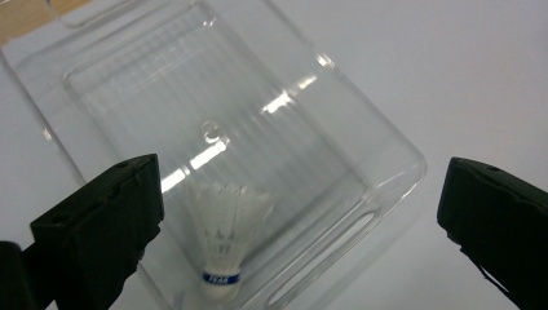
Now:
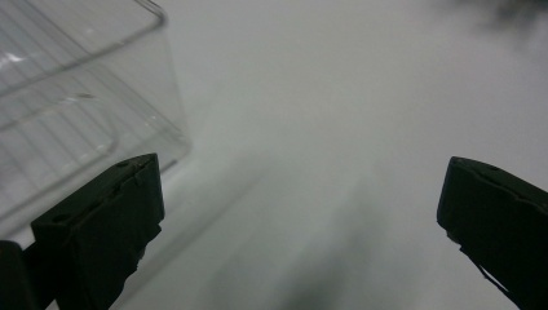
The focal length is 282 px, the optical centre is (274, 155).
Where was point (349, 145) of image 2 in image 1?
hidden
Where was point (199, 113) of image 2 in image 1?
[373, 156]
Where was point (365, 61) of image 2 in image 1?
[503, 112]
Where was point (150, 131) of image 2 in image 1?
[341, 169]
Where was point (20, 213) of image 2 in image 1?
[275, 224]
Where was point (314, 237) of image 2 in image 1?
[450, 264]
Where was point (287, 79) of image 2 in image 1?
[437, 128]
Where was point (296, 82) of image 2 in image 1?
[444, 131]
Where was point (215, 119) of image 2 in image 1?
[384, 163]
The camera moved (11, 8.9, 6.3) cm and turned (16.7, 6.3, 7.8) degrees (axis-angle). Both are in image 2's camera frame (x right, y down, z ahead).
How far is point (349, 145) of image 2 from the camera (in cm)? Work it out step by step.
Match in image 1: hidden, so can't triangulate
Depth by eye ≈ 17.6 cm
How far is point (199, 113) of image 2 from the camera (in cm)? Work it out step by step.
Match in image 1: (373, 156)
Lens distortion: small
Corrected for the turn = (373, 156) rotated by (-16.7, -6.3, -7.8) degrees = (347, 227)
Disparity in x = 347 − 199 = 148 px
Pixels from centre = 347 − 274 = 73 px
Depth = (focal length × move right − pixels from centre × move ahead) ÷ disparity = (282 × 11 − 73 × 6.3) ÷ 148 = (3102 − 459.9) ÷ 148 = 2642.1 ÷ 148 = 17.9 cm
